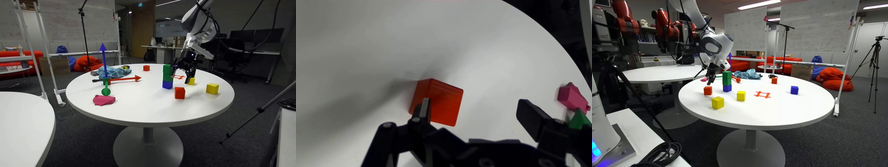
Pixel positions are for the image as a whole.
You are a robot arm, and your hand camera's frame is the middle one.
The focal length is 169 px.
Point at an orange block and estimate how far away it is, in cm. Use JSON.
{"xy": [445, 105], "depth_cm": 21.4}
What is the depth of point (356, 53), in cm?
20.7
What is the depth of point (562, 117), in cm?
41.2
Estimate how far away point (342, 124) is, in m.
0.200
